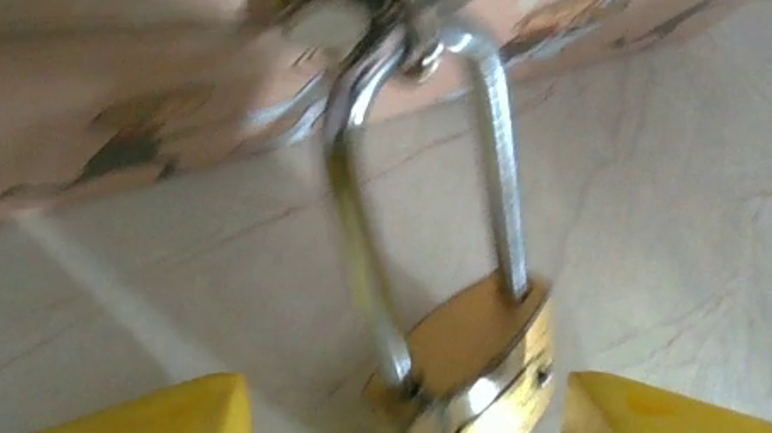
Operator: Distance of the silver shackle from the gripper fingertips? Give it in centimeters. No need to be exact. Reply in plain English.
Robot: Distance is 5 cm.
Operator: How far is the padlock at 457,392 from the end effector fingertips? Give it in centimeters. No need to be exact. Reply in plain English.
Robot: I'd put it at 1 cm.
